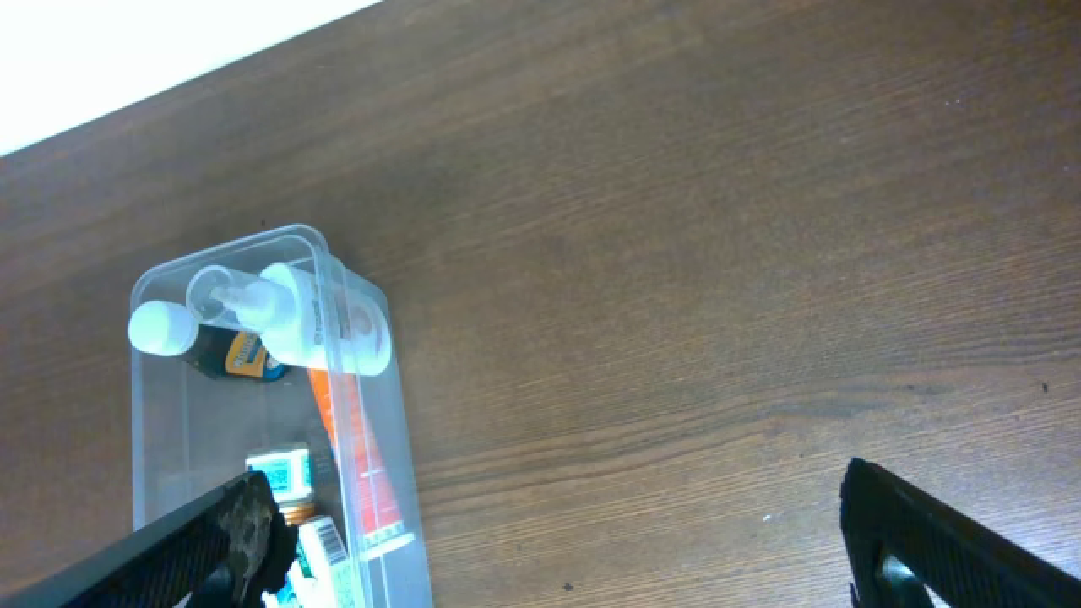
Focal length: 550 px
How wide does the white cap @ x=162, y=326 measure (centimeters)?
Answer:
3.7
